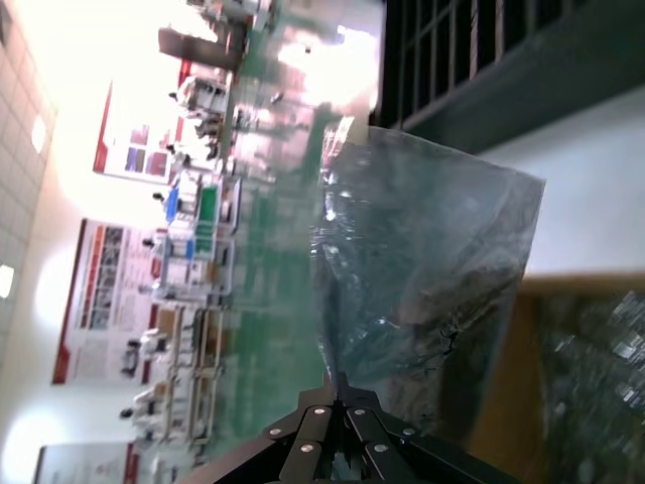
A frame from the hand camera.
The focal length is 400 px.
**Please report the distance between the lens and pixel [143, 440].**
5.94 m

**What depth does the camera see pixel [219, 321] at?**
6.15 m

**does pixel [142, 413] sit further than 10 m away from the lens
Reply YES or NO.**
NO

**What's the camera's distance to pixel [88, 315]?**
6.22 m

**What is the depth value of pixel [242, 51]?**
6.48 m

